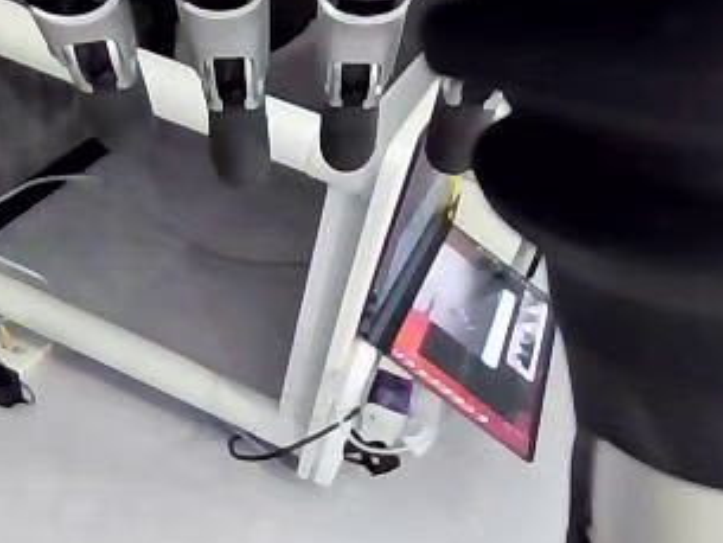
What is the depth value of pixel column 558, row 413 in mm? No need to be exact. 1066 millimetres.
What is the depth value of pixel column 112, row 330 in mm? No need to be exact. 877 millimetres.
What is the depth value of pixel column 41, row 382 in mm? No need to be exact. 893 millimetres.
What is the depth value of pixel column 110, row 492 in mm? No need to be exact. 805 millimetres.
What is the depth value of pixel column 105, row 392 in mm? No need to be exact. 907 millimetres.
